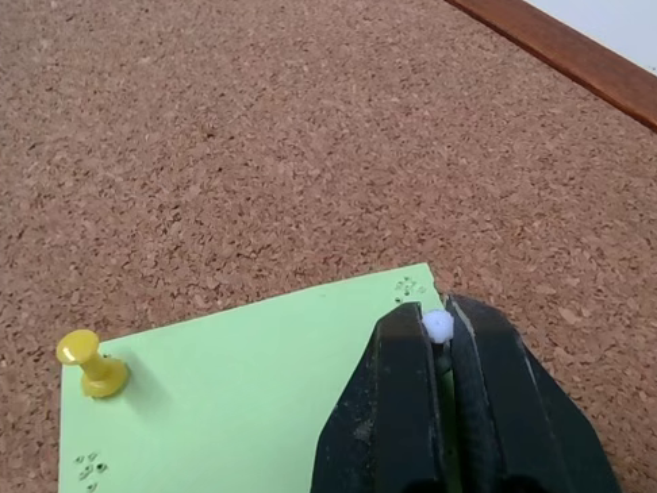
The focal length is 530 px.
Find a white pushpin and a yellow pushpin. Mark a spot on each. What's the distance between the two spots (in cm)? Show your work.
White pushpin: pixel (437, 327), depth: about 9.2 cm
Yellow pushpin: pixel (91, 361), depth: about 9.1 cm
Offset across the image: about 6.0 cm
Depth offset = 9.2 - 9.1 = 0.1 cm
Distance = sqrt(offset across the image^2 + depth offset^2) = sqrt(6.0^2 + 0.1^2) = 6.0 cm
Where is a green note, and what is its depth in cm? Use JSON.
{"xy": [230, 451], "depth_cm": 9.3}
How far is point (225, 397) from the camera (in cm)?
9.9
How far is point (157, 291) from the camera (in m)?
0.11
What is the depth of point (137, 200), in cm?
12.8
